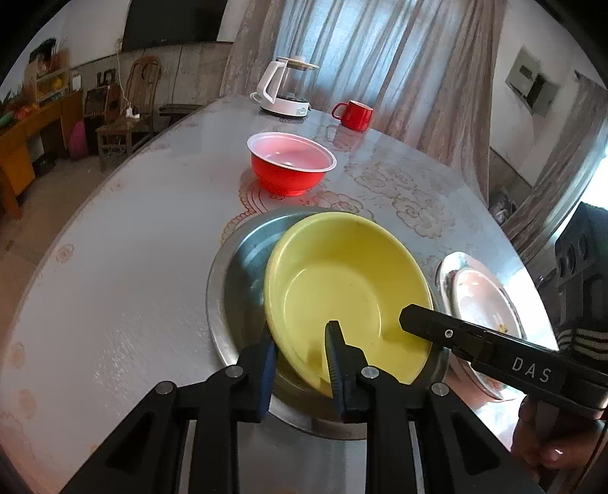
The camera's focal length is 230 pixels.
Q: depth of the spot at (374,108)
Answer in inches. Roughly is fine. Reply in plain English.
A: The distance between the lens and the spot at (374,108) is 57 inches.
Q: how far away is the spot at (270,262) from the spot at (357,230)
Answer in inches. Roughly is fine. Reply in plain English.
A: The distance from the spot at (357,230) to the spot at (270,262) is 3 inches.
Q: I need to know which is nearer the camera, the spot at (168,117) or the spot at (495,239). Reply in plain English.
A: In this photo, of the spot at (168,117) and the spot at (495,239), the one closer to the camera is the spot at (495,239).
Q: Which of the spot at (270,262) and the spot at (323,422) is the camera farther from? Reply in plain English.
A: Of the pair the spot at (270,262) and the spot at (323,422), the one farther out is the spot at (270,262).
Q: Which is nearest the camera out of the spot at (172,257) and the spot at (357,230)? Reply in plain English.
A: In this photo, of the spot at (172,257) and the spot at (357,230), the one closer to the camera is the spot at (357,230).
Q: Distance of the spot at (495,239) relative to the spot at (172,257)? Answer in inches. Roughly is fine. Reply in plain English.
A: Measured point to point, the spot at (172,257) and the spot at (495,239) are 28 inches apart.
